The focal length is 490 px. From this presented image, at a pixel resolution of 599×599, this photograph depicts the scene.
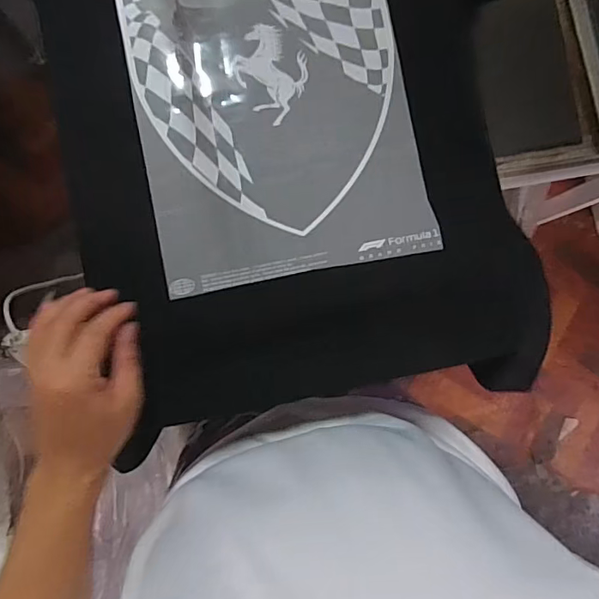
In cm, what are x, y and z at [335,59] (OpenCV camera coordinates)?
(3.6, -23.6, 47.4)

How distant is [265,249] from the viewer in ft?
1.519

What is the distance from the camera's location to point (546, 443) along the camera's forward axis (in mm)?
1408

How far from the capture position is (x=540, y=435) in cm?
140.4

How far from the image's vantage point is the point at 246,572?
0.258m

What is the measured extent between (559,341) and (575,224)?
0.350 metres

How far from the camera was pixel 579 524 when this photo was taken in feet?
4.667

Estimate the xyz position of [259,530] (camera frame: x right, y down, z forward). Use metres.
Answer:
(-0.023, 0.133, 0.295)

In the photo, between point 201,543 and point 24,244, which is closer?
point 201,543

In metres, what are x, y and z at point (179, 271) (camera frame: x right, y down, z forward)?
(-0.110, -0.027, 0.459)

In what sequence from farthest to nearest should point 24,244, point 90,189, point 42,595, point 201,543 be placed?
point 24,244 > point 90,189 > point 42,595 > point 201,543

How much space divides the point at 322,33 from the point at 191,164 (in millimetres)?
183

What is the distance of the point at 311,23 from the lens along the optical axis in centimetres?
47.5

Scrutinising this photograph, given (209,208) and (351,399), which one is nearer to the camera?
(209,208)

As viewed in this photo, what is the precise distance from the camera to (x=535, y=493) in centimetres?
139.4

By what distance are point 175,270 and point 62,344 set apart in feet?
0.379

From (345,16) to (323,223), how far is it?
0.210 meters

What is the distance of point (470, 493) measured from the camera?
11.91 inches

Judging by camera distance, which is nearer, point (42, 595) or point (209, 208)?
point (42, 595)

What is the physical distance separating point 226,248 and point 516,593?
0.344 metres

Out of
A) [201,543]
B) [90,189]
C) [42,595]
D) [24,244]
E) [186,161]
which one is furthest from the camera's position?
[24,244]

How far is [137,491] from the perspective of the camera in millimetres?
772

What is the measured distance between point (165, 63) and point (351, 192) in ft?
0.710
